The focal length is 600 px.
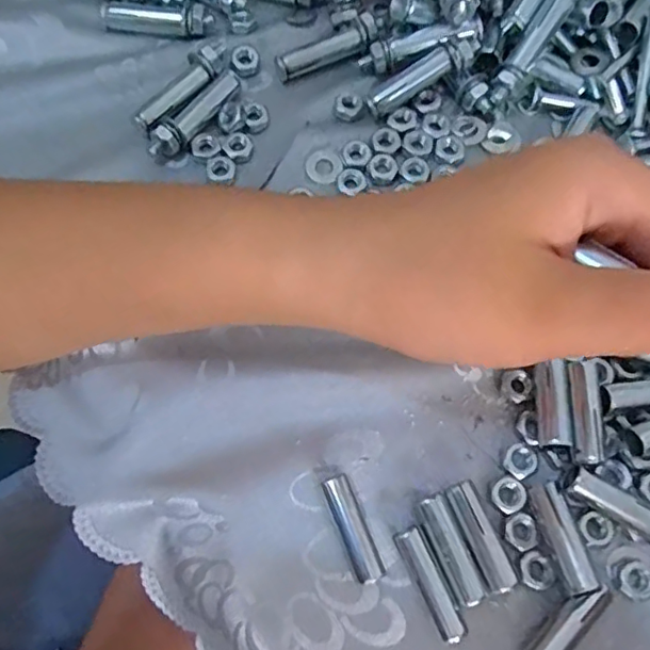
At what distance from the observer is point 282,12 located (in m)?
0.303

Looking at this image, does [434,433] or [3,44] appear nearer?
[434,433]

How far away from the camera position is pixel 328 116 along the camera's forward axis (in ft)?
0.942

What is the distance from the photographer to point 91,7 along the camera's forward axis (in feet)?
0.966

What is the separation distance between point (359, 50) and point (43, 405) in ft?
0.721

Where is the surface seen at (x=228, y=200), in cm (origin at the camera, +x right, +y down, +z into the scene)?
(-2.9, -3.8, 18.1)

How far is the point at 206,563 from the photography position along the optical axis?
0.722ft

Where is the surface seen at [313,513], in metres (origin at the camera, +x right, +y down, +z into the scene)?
(-0.005, 0.072, 0.226)

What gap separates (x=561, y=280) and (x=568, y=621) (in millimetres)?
135

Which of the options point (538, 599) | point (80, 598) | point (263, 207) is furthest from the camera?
point (80, 598)

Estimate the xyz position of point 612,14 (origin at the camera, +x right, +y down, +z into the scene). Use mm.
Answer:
(130, -142, 287)

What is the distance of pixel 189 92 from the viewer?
27.7 centimetres

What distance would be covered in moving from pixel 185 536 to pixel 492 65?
0.803ft

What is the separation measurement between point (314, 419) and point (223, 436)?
0.037 m

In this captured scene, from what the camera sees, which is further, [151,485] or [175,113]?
[175,113]

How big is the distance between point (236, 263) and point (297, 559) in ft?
0.381

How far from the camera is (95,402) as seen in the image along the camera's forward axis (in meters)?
0.238

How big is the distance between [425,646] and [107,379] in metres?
0.158

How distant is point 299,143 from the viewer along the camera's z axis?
0.280m

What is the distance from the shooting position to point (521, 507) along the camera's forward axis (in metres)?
0.228

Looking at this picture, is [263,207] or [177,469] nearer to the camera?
[263,207]

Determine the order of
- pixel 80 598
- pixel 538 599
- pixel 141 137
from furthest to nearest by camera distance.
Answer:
1. pixel 80 598
2. pixel 141 137
3. pixel 538 599

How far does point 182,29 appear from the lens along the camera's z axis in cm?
29.2
